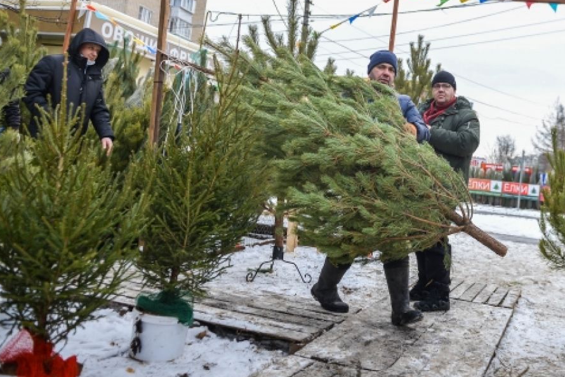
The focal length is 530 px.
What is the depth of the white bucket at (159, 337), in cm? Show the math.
Opposite edges: (132, 334), (185, 344)
Real size ≈ 28.0 cm
Size in pixels = √((185 - 132)² + (344 - 334)²) = 54 px
Depth = focal length × real size / size in pixels = 530 × 28.0 / 54 = 274.8 cm
